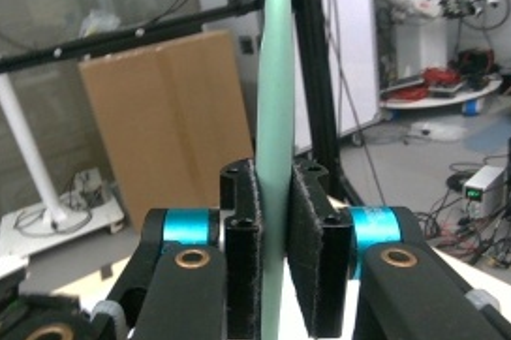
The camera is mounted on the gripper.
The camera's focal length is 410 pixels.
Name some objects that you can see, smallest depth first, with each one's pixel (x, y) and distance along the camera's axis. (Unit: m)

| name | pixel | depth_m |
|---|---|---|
| white power adapter | [483, 192] | 1.606 |
| brown cardboard box | [171, 115] | 1.999 |

